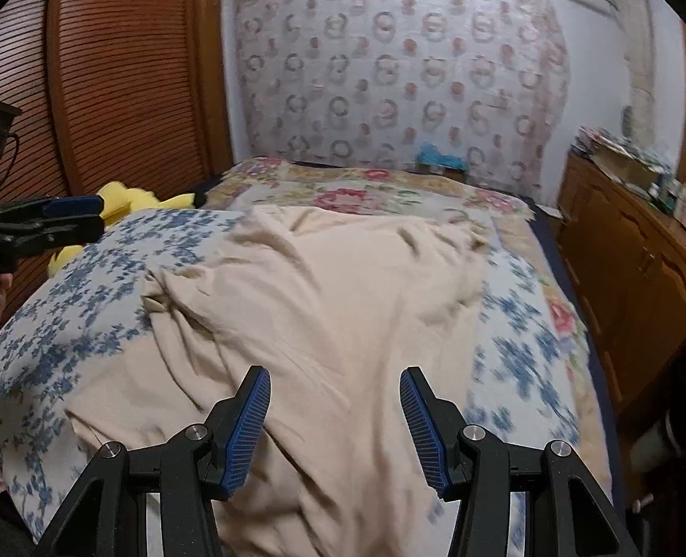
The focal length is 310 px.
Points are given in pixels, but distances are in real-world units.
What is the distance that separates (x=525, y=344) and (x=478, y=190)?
1282 mm

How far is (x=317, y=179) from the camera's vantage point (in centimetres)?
140.1

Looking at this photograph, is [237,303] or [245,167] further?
[245,167]

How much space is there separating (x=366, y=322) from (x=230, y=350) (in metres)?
0.104

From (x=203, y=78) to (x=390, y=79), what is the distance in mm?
1154

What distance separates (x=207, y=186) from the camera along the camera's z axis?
4.231ft

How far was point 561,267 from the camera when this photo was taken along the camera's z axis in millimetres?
880

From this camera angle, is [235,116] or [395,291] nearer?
[395,291]

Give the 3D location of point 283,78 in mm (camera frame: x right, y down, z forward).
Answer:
(-406, -1402, 1815)

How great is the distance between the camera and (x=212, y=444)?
0.230 feet

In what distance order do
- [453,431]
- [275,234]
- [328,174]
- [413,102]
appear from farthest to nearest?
1. [413,102]
2. [328,174]
3. [275,234]
4. [453,431]

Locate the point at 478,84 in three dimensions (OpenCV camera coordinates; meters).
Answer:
(0.851, -1.233, 1.537)

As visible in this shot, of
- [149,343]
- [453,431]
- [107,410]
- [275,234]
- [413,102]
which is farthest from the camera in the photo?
[413,102]

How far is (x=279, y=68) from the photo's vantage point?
5.808 ft

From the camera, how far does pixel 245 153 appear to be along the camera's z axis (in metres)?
2.207

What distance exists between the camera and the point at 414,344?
0.223 metres

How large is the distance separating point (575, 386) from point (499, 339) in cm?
50.0

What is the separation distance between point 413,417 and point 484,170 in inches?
83.29

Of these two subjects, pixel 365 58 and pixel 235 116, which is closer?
pixel 365 58

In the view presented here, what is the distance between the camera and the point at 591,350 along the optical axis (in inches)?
23.21

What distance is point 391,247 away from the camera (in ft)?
1.036

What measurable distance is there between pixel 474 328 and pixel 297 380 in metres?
0.157

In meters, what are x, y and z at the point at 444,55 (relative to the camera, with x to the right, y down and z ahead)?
(0.636, -1.401, 1.492)
